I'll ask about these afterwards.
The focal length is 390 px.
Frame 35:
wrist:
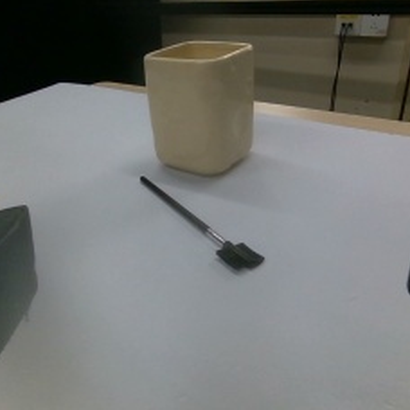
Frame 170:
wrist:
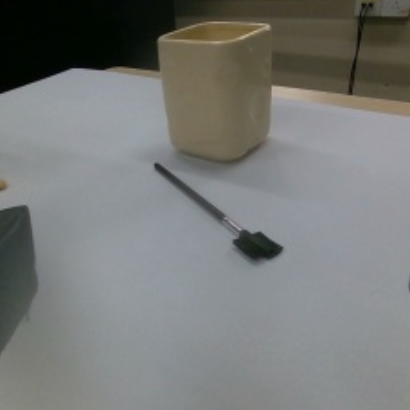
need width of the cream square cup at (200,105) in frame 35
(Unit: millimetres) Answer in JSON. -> {"result_mm": 98}
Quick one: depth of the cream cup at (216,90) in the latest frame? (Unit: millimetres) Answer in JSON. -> {"result_mm": 322}
